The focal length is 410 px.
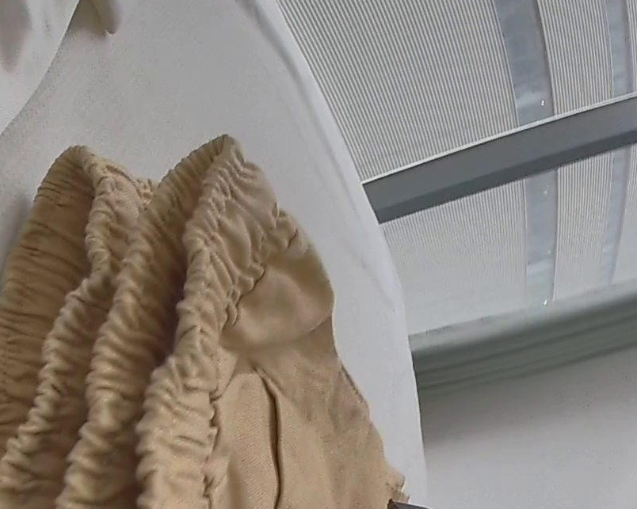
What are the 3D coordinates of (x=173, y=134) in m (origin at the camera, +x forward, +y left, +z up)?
(0.187, 0.067, 0.060)

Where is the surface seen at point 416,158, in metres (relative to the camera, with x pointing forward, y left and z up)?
(1.456, -0.342, 0.328)

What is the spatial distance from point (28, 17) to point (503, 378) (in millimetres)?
2226

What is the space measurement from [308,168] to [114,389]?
0.450 metres

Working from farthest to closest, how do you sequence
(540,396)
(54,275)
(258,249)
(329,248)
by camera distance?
(540,396) → (329,248) → (258,249) → (54,275)

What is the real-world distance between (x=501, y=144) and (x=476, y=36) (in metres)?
0.374

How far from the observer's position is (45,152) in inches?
4.02

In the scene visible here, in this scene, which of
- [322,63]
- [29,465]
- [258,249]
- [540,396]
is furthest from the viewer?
[540,396]

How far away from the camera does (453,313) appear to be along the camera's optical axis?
1.805 meters

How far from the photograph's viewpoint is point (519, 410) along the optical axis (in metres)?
1.868

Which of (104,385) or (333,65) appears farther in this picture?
(333,65)

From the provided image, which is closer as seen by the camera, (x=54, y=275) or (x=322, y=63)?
(x=54, y=275)

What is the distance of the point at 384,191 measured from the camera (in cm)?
147.5

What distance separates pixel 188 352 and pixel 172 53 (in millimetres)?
207

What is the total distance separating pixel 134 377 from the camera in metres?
0.064

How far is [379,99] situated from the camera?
1291 mm

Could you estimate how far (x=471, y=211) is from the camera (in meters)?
1.481

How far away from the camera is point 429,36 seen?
3.853 ft

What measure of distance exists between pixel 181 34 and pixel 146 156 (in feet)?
0.433

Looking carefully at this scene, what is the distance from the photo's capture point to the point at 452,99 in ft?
4.318

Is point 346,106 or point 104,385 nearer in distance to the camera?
point 104,385

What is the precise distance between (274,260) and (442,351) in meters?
1.851

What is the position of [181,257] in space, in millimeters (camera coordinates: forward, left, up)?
(79, 27, 0)
